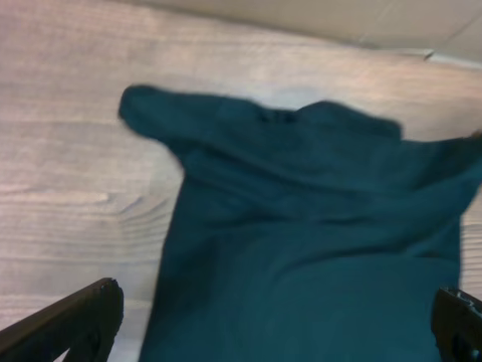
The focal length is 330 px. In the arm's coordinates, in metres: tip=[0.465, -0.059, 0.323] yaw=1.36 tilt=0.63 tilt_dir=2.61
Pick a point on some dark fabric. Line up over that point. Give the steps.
Dark fabric: pixel (310, 252)
Where the gripper would land: (219, 243)
Gap right in the image ≈ 0.120 m
Gap up in the image ≈ -0.013 m
Image right, in the arm's axes = (cos(yaw), sin(yaw)) = (cos(1.36), sin(1.36)) = (0.209, 0.978)
Image up, in the arm's axes = (-sin(yaw), cos(yaw)) = (-0.978, 0.209)
Move = gap right × image right + gap up × image up = 0.120 × (0.209, 0.978) + (-0.013) × (-0.978, 0.209) = (0.038, 0.115) m
Target = tip + move = (0.465, -0.059) + (0.038, 0.115) = (0.503, 0.056) m
Length of the move = √(0.038² + 0.115²) = 0.121 m
Lined up to begin with (within 0.02 m)? 0.121 ≥ 0.02, so no
